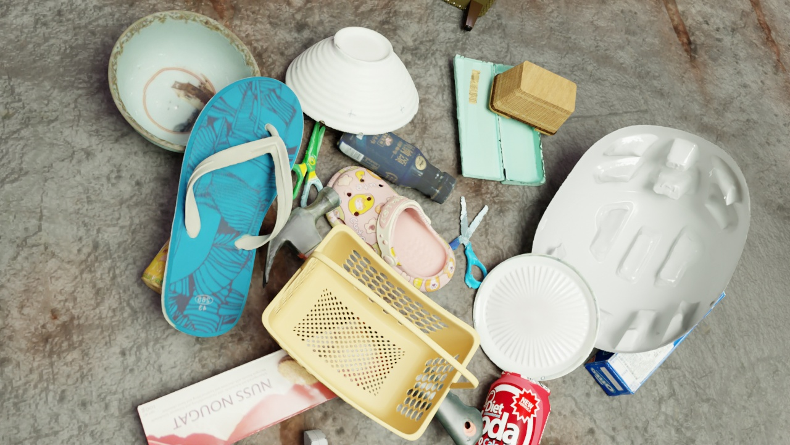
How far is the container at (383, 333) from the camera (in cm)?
53.8
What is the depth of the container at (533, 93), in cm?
79.9
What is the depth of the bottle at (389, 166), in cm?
73.8
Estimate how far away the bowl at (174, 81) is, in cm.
65.4
